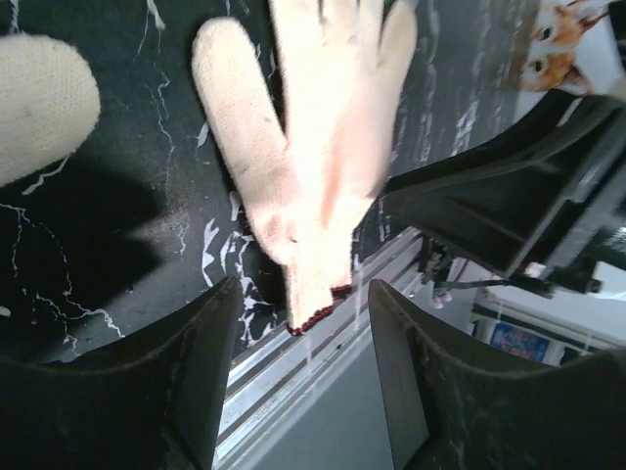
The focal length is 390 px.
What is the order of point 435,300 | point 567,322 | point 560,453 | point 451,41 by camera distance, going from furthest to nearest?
point 567,322
point 435,300
point 451,41
point 560,453

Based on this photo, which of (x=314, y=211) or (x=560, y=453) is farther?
(x=314, y=211)

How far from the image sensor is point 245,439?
23.9cm

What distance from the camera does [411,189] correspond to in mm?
225

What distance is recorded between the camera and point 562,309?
70.5 centimetres

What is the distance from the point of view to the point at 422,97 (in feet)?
1.010

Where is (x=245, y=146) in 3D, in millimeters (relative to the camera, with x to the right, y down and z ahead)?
(-25, -39, 162)

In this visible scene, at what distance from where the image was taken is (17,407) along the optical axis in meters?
0.042

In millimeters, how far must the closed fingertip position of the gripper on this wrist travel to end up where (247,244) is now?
52

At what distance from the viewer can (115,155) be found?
126 millimetres

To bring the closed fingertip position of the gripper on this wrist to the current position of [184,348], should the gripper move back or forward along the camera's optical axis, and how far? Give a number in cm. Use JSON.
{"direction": "back", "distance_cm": 6.3}

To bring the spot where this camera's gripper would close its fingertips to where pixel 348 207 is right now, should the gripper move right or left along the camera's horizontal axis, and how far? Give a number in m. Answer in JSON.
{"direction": "right", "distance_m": 0.027}

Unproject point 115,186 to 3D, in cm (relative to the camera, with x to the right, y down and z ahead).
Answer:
(-6.4, -1.8, 12.9)

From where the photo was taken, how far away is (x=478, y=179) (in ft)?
0.687

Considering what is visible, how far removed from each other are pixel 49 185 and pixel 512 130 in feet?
0.791

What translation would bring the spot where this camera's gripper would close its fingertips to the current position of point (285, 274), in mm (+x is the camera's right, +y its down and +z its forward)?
(-10, 0, 49)

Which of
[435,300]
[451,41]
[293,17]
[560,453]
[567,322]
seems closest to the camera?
[560,453]

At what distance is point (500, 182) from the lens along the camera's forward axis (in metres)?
0.208

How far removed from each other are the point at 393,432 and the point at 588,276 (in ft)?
1.175

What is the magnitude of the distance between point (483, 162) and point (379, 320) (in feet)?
0.484

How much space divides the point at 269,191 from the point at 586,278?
354mm

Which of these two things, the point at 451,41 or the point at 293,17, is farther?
the point at 451,41

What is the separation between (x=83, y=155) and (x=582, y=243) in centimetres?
23.3

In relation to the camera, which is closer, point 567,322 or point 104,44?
point 104,44

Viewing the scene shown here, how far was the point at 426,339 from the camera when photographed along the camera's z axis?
8.6 centimetres

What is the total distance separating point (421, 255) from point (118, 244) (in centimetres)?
34.5

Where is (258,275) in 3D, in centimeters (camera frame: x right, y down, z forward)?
(-2.5, 2.0, 20.5)
